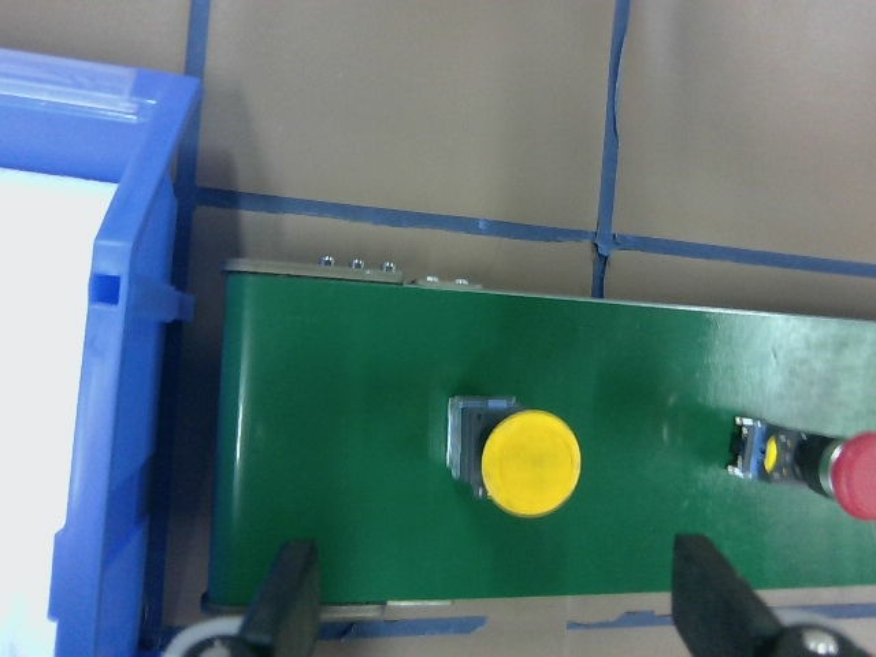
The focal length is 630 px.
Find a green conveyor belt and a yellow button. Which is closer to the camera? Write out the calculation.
Green conveyor belt: pixel (342, 370), depth ≈ 28.9 cm
Yellow button: pixel (530, 461), depth ≈ 25.0 cm
Compare the depths: 25.0 < 28.9
Answer: yellow button
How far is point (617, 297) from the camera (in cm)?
39.5
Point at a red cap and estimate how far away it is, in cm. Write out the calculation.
Pixel: (853, 472)
Edges: (853, 438), (853, 516)
Span in pixels = 516 − 438 = 78 px
Physical span ≈ 3.6 cm
Depth = focal length × physical span ÷ span in pixels = 630 × 3.6 ÷ 78 = 29.1 cm
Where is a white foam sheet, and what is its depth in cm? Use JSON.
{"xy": [52, 215], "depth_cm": 30.6}
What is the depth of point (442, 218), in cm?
37.1
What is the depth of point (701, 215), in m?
0.408
